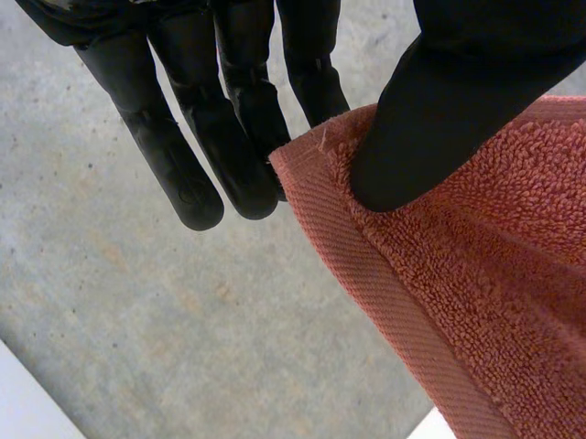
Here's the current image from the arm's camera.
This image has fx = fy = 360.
distance from camera to the surface at (400, 30)	0.743 meters
the surface at (128, 331) depth	0.617 meters
estimated 3D distance, the surface at (73, 274) to the surface at (103, 188)	0.160 meters
